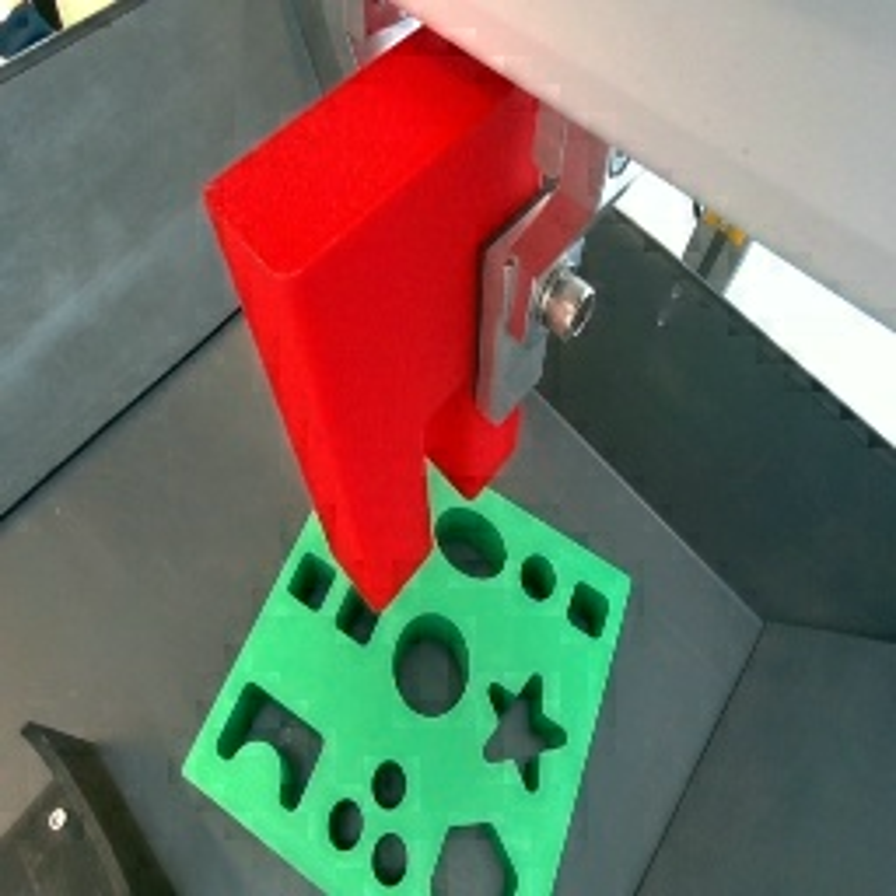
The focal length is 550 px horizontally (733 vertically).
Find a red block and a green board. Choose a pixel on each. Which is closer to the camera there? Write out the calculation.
Red block: pixel (351, 239), depth ≈ 9.6 cm
Green board: pixel (449, 729), depth ≈ 36.0 cm
Depths: 9.6 < 36.0
Answer: red block
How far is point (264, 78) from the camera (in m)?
0.531
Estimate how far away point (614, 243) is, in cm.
41.6
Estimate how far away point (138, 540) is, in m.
0.448
